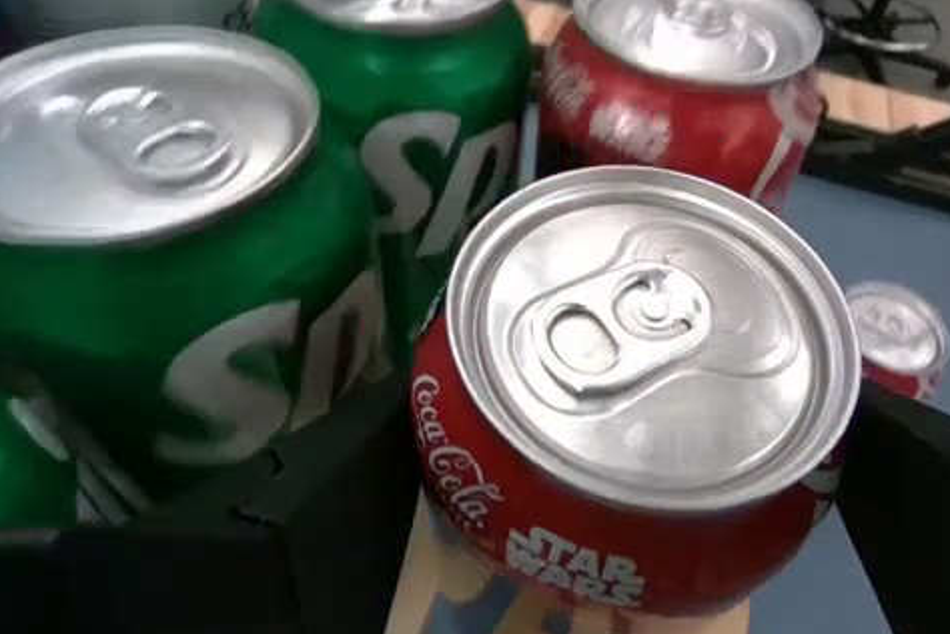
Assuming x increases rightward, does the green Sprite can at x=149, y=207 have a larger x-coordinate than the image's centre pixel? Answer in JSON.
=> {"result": "no"}
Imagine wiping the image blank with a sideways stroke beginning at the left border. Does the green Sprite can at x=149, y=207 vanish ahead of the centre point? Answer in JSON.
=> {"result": "yes"}
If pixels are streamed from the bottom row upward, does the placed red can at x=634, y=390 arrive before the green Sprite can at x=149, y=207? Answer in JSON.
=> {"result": "yes"}
